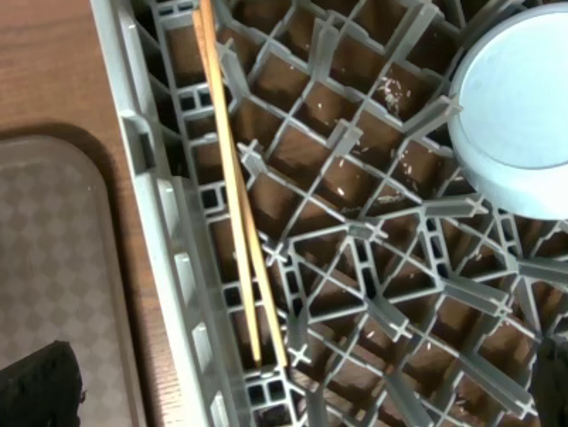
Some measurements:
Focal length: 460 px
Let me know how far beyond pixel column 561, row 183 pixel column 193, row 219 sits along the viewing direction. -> 2.4 inches
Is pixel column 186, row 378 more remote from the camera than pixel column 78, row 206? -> Nope
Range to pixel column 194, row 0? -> 12.3 inches
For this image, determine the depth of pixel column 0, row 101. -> 12.9 inches
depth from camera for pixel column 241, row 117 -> 12.7 inches
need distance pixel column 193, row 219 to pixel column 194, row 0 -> 5.9 inches
